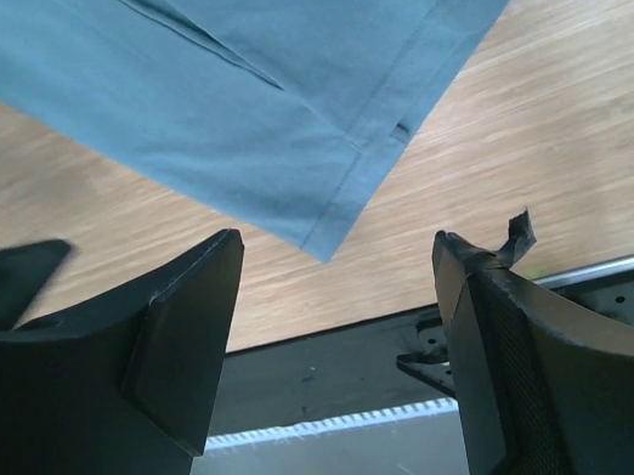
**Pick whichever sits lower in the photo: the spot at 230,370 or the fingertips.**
The spot at 230,370

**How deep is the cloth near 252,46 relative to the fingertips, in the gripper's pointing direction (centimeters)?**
15.8 cm

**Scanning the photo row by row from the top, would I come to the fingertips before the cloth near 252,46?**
No

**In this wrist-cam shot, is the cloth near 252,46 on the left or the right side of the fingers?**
Left

